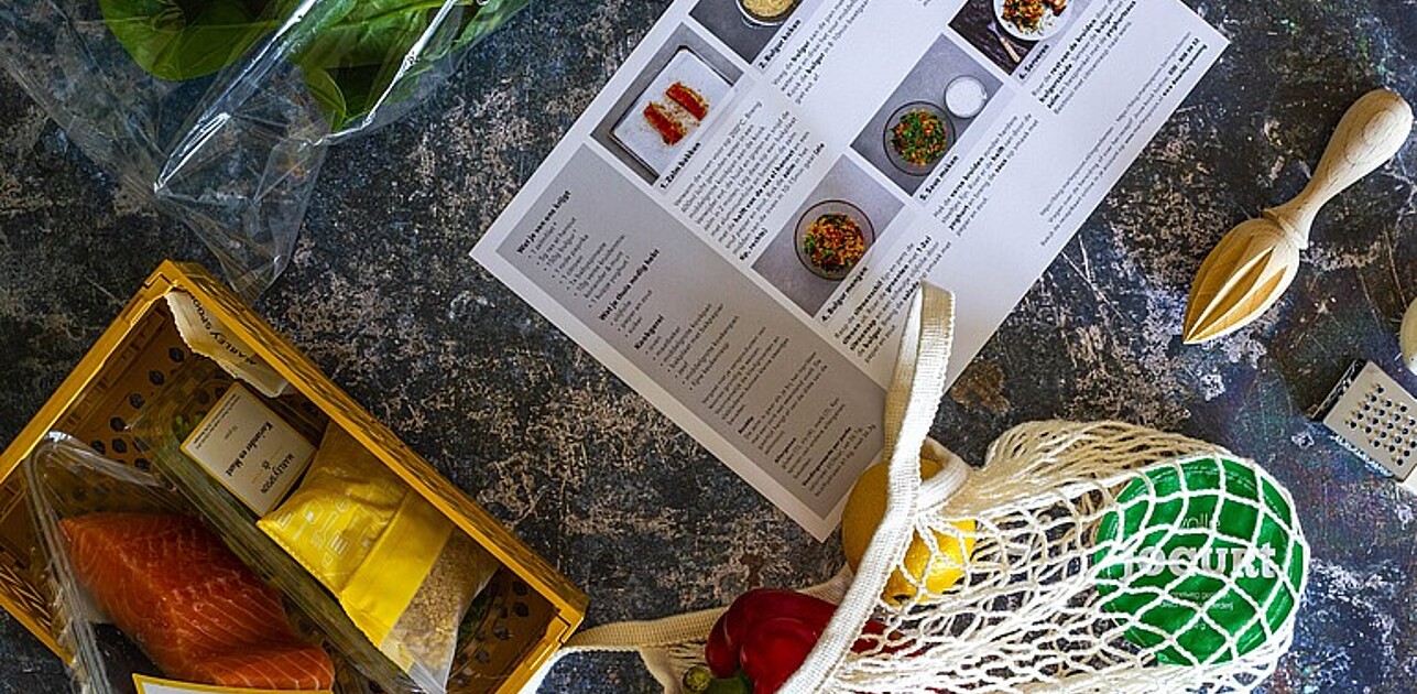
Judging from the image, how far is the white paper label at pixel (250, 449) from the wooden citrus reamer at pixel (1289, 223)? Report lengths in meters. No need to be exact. Best guess: 0.49 meters.
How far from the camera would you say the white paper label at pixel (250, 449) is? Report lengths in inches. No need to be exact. About 35 inches from the camera.
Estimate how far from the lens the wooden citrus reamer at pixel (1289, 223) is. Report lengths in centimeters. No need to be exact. Somewhere near 93 centimeters.
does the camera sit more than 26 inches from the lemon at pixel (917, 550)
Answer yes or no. yes
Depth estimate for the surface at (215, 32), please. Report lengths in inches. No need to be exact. Close to 34 inches.
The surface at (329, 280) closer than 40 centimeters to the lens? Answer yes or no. no
